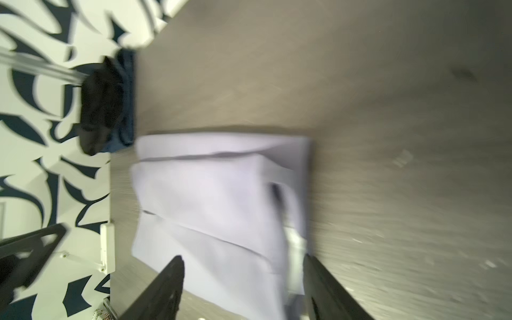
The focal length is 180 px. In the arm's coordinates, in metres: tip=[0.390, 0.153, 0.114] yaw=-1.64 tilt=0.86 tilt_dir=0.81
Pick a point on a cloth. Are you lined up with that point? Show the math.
Cloth: pixel (219, 186)
Going straight down, the gripper lands at: (319, 223)
Gap right in the image ≈ -0.119 m
Gap up in the image ≈ 0.027 m
Image right, in the arm's axes = (cos(yaw), sin(yaw)) = (cos(-1.64), sin(-1.64)) = (-0.069, -0.998)
Image up, in the arm's axes = (-sin(yaw), cos(yaw)) = (0.998, -0.069)
Move = gap right × image right + gap up × image up = -0.119 × (-0.069, -0.998) + 0.027 × (0.998, -0.069) = (0.035, 0.117) m
Goal = tip + move = (0.390, 0.153) + (0.035, 0.117) = (0.425, 0.270) m
Length of the move = √(0.035² + 0.117²) = 0.122 m
Lined up (within 0.02 m)? 0.122 ≥ 0.02, so no
